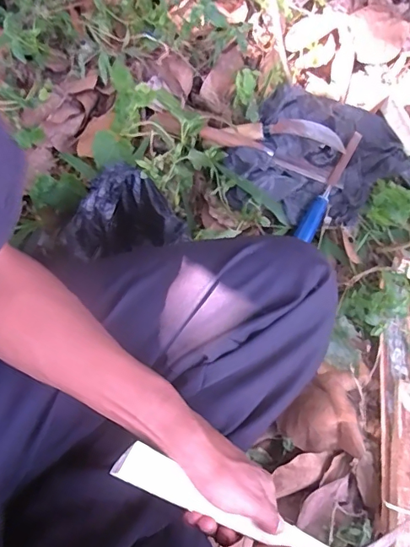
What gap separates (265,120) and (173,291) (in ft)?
1.231

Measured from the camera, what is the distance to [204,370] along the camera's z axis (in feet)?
1.395

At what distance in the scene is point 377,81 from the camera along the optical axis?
2.478 feet

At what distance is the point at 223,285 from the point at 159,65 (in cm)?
43.9

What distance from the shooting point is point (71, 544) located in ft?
1.348

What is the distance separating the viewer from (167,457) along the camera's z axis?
1.299 ft

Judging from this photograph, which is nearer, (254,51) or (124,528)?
(124,528)

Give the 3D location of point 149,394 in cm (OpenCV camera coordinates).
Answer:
(-4.4, 10.3, 39.0)

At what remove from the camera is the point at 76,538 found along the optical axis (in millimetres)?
413

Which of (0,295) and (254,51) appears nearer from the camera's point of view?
(0,295)

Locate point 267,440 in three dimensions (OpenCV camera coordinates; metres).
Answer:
(0.077, 0.206, 0.562)

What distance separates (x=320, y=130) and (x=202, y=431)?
1.557 ft

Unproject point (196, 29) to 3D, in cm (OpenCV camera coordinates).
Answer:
(-1.0, -35.2, 75.2)

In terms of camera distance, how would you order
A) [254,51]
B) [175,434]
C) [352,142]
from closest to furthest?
[175,434]
[352,142]
[254,51]

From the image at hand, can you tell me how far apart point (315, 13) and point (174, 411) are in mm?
694

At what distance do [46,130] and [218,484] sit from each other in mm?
545

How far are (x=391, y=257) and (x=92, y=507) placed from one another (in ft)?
1.628

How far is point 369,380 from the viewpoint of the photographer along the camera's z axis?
22.91 inches

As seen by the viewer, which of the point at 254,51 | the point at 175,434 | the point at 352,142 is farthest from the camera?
the point at 254,51

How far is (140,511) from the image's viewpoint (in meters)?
0.420

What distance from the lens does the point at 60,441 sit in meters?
0.442

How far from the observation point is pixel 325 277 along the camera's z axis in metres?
0.441
